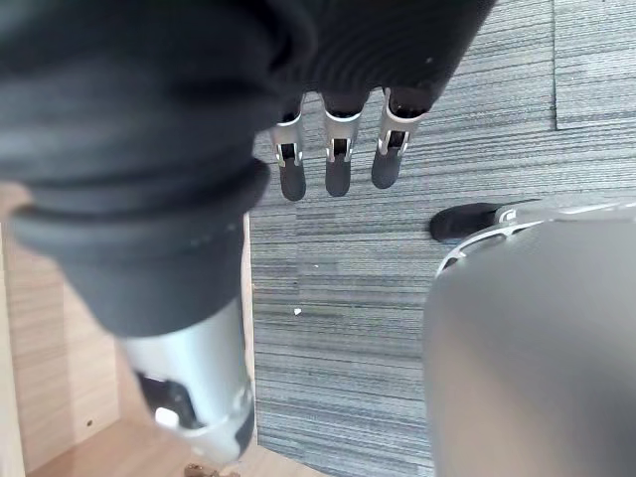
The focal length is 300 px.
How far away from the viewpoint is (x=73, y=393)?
657 millimetres

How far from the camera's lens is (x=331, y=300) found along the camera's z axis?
647 mm

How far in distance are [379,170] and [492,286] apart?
95 mm

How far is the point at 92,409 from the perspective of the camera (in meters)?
0.699

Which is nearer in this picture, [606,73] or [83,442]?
[606,73]

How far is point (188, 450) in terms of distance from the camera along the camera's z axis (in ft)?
2.071

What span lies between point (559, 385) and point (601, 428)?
0.059ft

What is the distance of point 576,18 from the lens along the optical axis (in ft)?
1.558

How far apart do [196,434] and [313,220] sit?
1.920 ft

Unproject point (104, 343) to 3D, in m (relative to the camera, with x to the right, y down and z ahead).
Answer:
(-0.494, 0.226, 0.732)

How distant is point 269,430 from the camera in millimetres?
714

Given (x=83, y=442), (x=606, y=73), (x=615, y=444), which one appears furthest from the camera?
(x=83, y=442)

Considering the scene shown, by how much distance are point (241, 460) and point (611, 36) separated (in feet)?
3.277

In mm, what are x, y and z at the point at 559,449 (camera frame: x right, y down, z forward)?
(88, 70, 104)

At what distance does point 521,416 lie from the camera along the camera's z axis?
0.118 meters

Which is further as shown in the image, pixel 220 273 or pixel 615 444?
pixel 615 444

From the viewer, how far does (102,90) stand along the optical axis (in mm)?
38

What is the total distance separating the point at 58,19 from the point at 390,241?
1.955ft

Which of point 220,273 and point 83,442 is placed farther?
point 83,442

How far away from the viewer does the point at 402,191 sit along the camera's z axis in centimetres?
58.4

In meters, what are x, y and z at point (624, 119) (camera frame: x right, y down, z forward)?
(0.498, -0.206, 0.465)

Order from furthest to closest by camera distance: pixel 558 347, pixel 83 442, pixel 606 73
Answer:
1. pixel 83 442
2. pixel 606 73
3. pixel 558 347

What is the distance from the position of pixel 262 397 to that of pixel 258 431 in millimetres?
88
